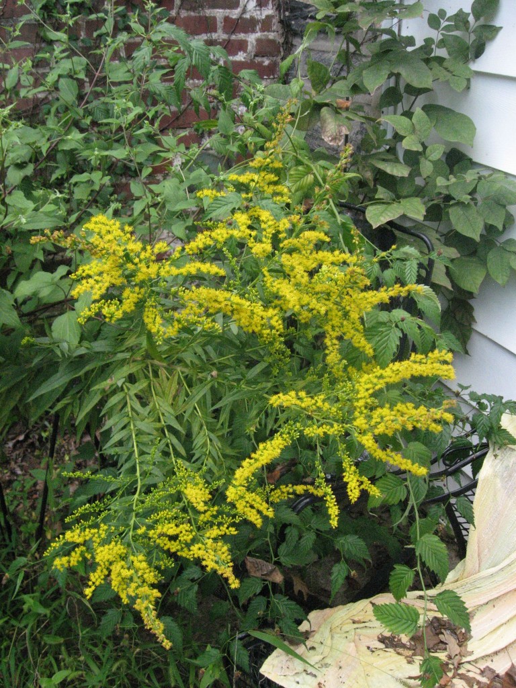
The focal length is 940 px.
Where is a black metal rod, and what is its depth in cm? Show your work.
Pixel: (47, 471)
Endpoints: (37, 541), (56, 413)
Span in the image = √((56 - 37)² + (541 - 413)²) = 129 px
True span ≈ 35.5 cm
Distance from the camera = focal length · true span / span in the image = 940 · 35.5 / 129 = 258.7 cm
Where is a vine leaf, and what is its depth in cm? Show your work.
Pixel: (433, 554)
Endpoints: (423, 535), (445, 577)
Span in the image = √((445 - 423)² + (577 - 535)²) = 47 px
True span ≈ 9.9 cm
Distance from the camera = focal length · true span / span in the image = 940 · 9.9 / 47 = 198.0 cm
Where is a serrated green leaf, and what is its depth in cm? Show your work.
Pixel: (280, 646)
Endpoints: (250, 630), (318, 669)
Span in the image = √((318 - 250)² + (669 - 630)²) = 78 px
True span ≈ 17.3 cm
Distance from the camera = focal length · true span / span in the image = 940 · 17.3 / 78 = 208.5 cm
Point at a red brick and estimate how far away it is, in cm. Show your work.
Pixel: (248, 24)
Endpoints: (223, 26), (273, 23)
Span in the image = √((273 - 223)² + (26 - 23)²) = 50 px
True span ≈ 17.0 cm
Distance from the camera = focal length · true span / span in the image = 940 · 17.0 / 50 = 319.6 cm
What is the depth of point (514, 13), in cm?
250.6
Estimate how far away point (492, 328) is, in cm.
280.5
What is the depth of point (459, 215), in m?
2.688
